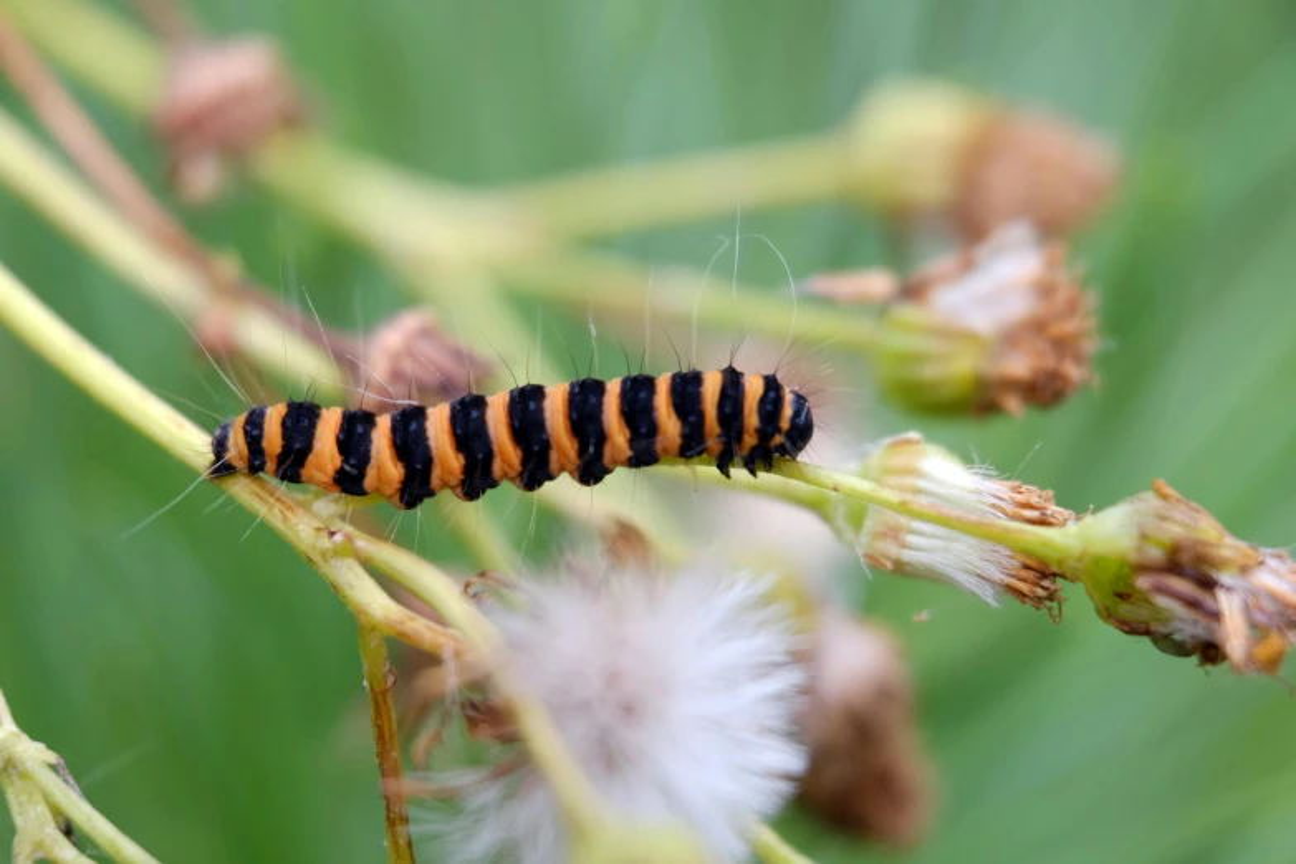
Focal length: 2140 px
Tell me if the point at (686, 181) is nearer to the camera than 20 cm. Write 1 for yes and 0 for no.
1

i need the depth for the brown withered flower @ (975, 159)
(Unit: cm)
11.7 cm.

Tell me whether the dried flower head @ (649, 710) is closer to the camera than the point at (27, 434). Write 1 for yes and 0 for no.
1

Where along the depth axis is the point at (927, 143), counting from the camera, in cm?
11.6 cm.

